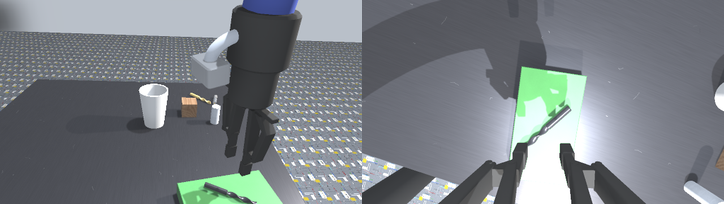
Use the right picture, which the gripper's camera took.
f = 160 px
Am I, at my fingertips, closer than 13 cm to the drill bit at pixel (550, 124)? Answer in JSON. Answer: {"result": true}
Looking through the wrist camera, do I go up or down to face the cylinder at pixel (701, 193) head-on? Answer in JSON. Answer: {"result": "down"}
Please report the left/right offset of the cylinder at pixel (701, 193) from the gripper. I need it in cm. A rough figure will do. Answer in JSON. Use signs: + is left. Answer: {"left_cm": -23}
Robot, how far forward along the gripper's axis is the cylinder at pixel (701, 193) from your fingertips? I need it in cm. A rough figure will do. Answer in JSON. Answer: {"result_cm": 8}
